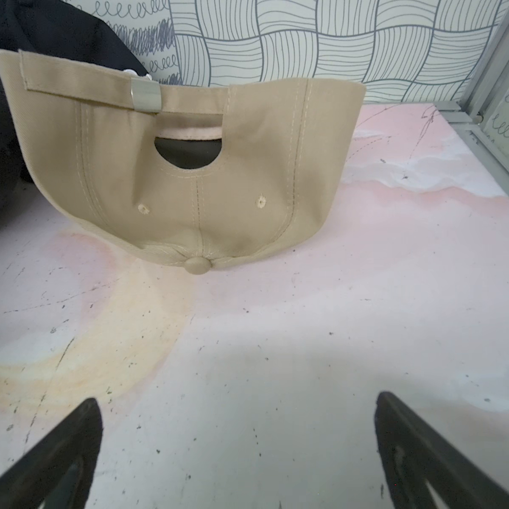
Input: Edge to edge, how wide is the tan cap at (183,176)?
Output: 12.8 cm wide.
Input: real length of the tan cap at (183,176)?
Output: About 18.1 cm.
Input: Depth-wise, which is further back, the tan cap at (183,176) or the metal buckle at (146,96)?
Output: I think the tan cap.
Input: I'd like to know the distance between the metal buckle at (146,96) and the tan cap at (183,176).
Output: That's roughly 6.2 cm.
